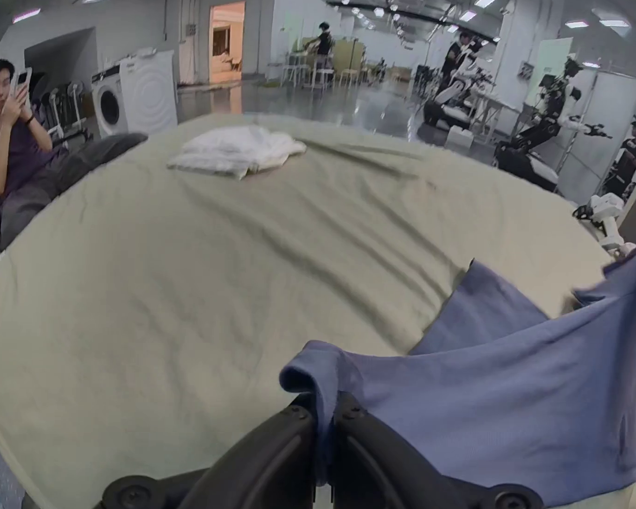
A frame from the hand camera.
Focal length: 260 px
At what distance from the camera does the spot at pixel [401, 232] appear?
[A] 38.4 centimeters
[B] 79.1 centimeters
[A]
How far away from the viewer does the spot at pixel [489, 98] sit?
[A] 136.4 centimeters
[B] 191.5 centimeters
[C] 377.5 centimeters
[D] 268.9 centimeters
[D]
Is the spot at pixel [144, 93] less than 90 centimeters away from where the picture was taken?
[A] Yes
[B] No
[B]
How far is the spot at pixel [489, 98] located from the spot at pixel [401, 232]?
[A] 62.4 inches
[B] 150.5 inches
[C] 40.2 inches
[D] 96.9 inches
[B]
